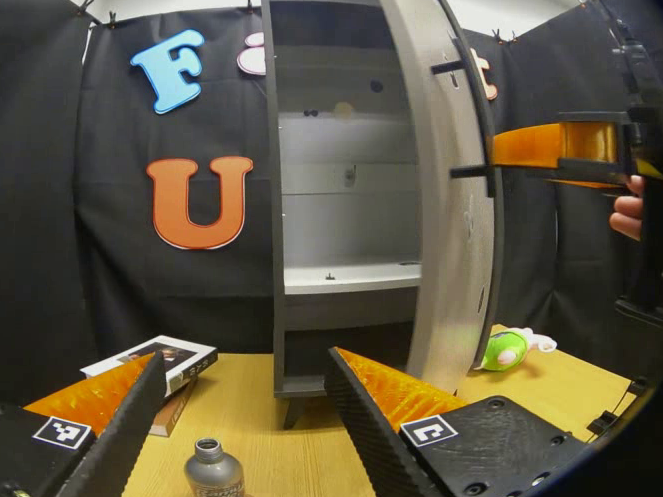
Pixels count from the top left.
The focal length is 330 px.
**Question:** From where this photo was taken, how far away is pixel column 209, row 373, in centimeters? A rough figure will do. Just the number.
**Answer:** 69

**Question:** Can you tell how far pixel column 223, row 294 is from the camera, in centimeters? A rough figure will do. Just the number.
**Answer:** 81

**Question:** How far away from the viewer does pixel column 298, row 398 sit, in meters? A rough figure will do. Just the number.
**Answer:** 0.50

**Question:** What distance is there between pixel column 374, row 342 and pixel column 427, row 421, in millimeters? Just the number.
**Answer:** 587

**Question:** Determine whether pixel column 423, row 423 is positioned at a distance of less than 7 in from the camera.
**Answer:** yes

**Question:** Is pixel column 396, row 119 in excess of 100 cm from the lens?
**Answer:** no

